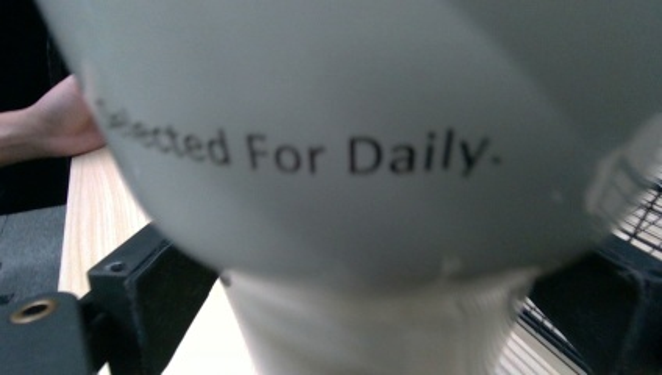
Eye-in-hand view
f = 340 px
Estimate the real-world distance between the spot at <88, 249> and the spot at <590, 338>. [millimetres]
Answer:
My estimate is 307 millimetres.
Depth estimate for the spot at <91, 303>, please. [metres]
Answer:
Roughly 0.062 metres from the viewpoint.
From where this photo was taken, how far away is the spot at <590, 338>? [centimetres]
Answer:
6.9 centimetres.
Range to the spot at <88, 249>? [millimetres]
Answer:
260 millimetres, roughly.
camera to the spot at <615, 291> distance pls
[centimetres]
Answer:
Its depth is about 6.2 centimetres.
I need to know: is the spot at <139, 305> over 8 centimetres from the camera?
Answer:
No.
